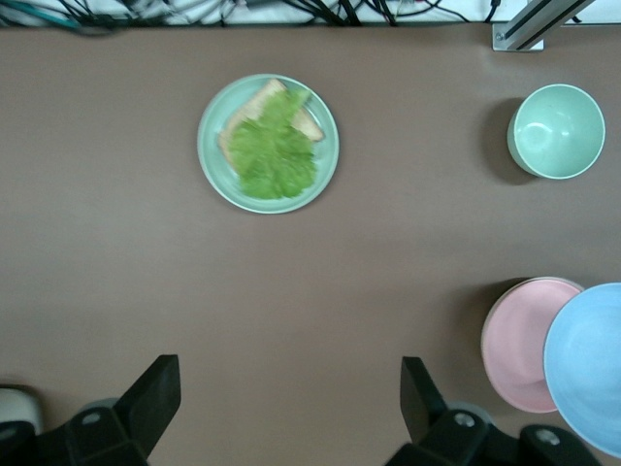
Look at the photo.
the point at (x=533, y=200) distance from viewpoint (cm) = 58.3
the point at (x=177, y=341) distance to camera (cm) = 55.8
measured depth of the point at (x=581, y=161) (cm) = 54.8
